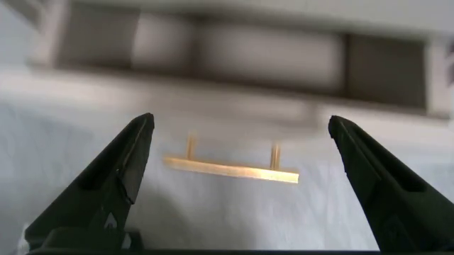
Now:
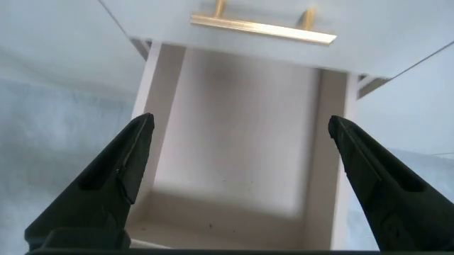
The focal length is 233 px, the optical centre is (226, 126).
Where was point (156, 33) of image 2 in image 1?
out of view
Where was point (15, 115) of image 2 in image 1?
out of view
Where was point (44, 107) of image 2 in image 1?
out of view
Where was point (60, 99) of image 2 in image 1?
out of view
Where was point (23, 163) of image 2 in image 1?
out of view
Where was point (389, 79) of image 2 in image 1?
out of view
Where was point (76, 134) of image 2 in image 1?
[15, 158]
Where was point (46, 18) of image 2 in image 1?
out of view
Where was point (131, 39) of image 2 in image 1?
out of view
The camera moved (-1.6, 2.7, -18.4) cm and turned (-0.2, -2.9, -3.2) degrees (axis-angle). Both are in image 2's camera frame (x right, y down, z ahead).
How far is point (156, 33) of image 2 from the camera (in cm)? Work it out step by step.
In image 1: out of view, so can't triangulate
Estimated depth ≈ 33.7 cm
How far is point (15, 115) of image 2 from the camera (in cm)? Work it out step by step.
In image 1: out of view, so can't triangulate
Estimated depth ≈ 93.3 cm
